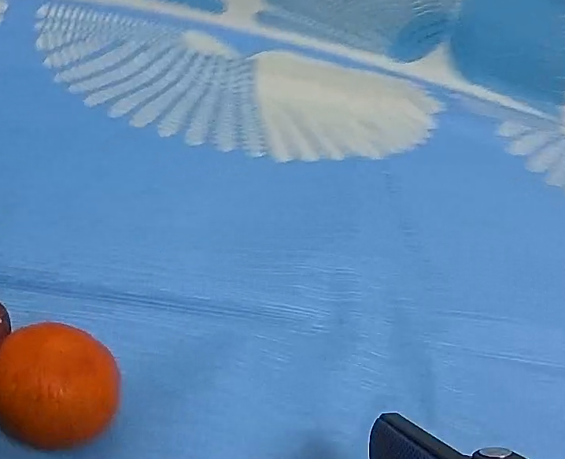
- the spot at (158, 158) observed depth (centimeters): 27.0
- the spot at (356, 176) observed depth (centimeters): 29.9
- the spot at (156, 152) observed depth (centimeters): 27.4
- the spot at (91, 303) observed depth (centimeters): 19.3
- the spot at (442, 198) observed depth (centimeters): 30.5
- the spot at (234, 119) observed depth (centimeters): 31.6
